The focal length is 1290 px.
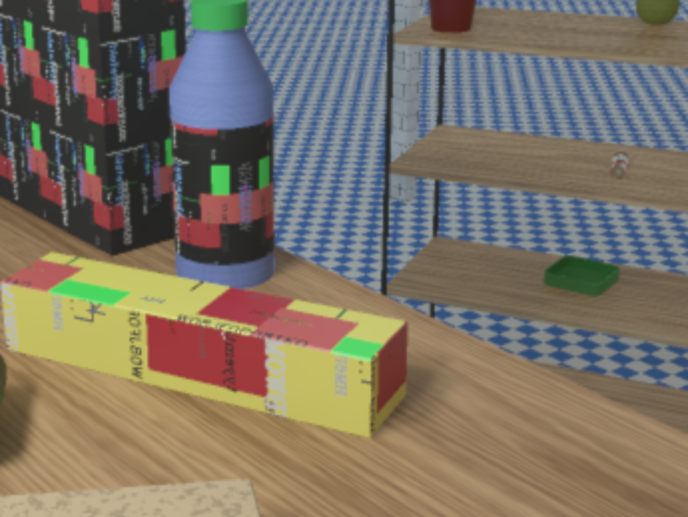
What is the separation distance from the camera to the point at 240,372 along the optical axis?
0.572 m

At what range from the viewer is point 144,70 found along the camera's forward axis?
0.720 metres

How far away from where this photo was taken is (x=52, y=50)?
0.735 m

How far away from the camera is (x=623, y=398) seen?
2.186m

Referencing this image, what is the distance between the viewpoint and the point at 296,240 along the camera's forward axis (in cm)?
285.3

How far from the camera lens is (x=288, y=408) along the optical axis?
568 millimetres

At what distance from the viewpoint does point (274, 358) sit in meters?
0.562
